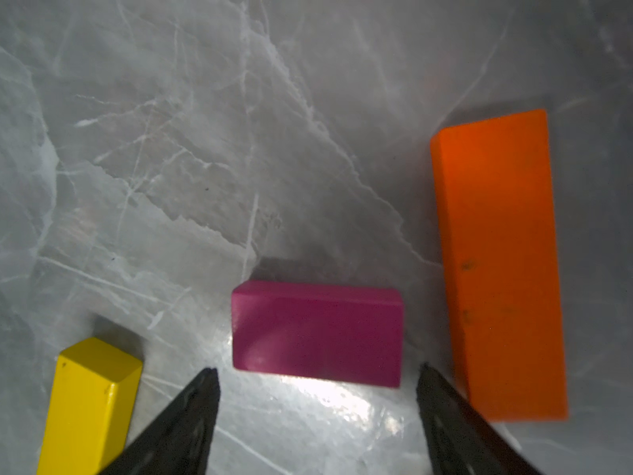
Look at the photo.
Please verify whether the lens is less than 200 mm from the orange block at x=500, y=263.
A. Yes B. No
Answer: A. Yes
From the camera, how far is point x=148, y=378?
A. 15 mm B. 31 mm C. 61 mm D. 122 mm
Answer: D. 122 mm
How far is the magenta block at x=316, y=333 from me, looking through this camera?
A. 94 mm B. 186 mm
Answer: A. 94 mm
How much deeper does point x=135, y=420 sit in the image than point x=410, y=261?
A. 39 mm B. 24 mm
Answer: B. 24 mm
